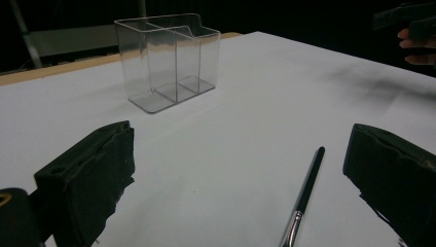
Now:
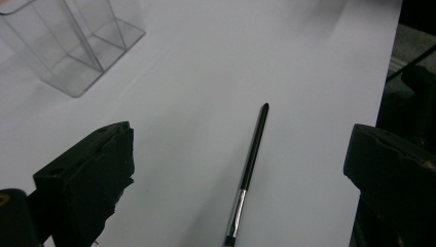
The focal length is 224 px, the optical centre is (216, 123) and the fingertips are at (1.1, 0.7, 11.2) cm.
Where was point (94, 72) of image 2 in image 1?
[169, 102]
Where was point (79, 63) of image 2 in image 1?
[160, 95]
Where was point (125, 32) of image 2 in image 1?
[201, 84]
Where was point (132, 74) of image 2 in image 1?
[198, 109]
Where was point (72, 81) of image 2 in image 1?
[151, 104]
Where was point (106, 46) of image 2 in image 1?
[182, 90]
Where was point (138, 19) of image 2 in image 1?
[213, 78]
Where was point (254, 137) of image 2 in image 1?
[310, 171]
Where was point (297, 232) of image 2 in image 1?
out of view
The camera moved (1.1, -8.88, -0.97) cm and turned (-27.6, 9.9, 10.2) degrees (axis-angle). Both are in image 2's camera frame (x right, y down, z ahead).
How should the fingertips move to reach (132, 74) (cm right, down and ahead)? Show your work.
Match in image 1: (198, 109)
Lens distortion: small
Without the rotation = (198, 109) rotated by (27.6, -9.9, -10.2) degrees = (137, -6)
Shift in y = -6 - 74 = -80 px
Pixels from centre = -6 - 123 = -129 px
Depth = (focal length · move down - pixels from centre · move ahead) / shift = (224 · (-8.88) - (-129) · (-0.97)) / (-80) = (-1989.12 - 125.13) / (-80) = -2114.25 / (-80) = 26.4 cm
Right of the camera ≈ -10.1 cm
Down from the camera ≈ -5.8 cm
From the fingertips = (right, down, depth) - fingertips = (-10.1, -5.8, 26.4) - (1.1, 0.7, 11.2) = (-11.2, -6.5, 15.2) cm
Would closing now pinch that exact spot? no
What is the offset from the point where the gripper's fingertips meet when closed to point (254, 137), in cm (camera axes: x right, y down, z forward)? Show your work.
Match in image 1: (310, 171)
Lens distortion: small
Without the rotation = (310, 171) rotated by (27.6, -9.9, -10.2) degrees = (266, 48)
Shift in y = 48 - 137 = -89 px
Pixels from centre = 48 - 123 = -75 px
Depth = (focal length · move down - pixels from centre · move ahead) / shift = (224 · (-8.88) - (-75) · (-0.97)) / (-89) = (-1989.12 - 72.75) / (-89) = -2061.87 / (-89) = 23.2 cm
Right of the camera = (x - centre x) · depth / focal length = (254 - 216) · 23.2 / 224 = 3.9 cm
Down from the camera = (y - centre y) · depth / focal length = (137 - 123) · 23.2 / 224 = 1.4 cm
From the fingertips = (right, down, depth) - fingertips = (3.9, 1.4, 23.2) - (1.1, 0.7, 11.2) = (2.8, 0.7, 12.0) cm
Would closing now pinch that exact spot? no
